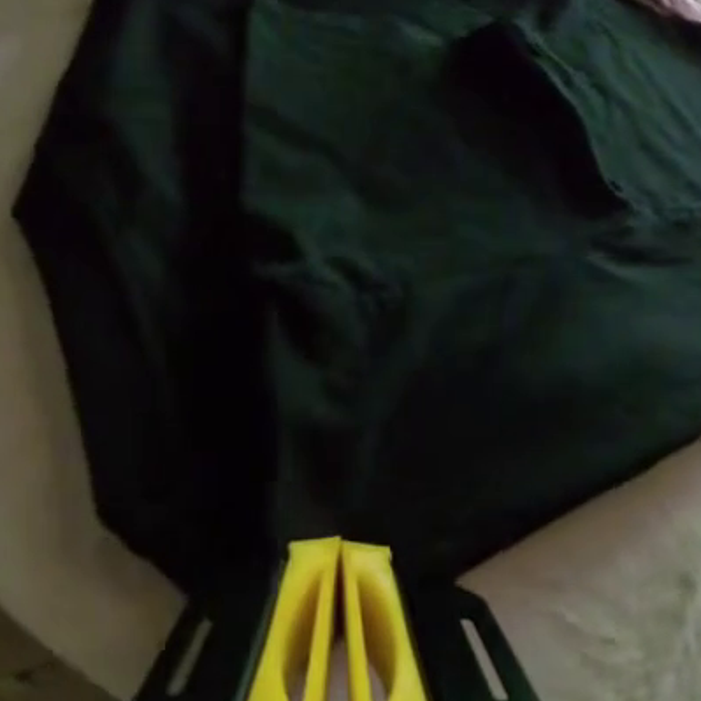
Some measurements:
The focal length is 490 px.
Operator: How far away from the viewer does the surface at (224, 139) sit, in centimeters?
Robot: 24.4
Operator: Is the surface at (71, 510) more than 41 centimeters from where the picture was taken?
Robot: no
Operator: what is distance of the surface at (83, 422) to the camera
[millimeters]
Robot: 169
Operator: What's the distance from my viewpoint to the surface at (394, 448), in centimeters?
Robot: 20.2
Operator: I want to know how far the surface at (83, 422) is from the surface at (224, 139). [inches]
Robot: 6.1
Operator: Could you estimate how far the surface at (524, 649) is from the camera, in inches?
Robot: 7.4
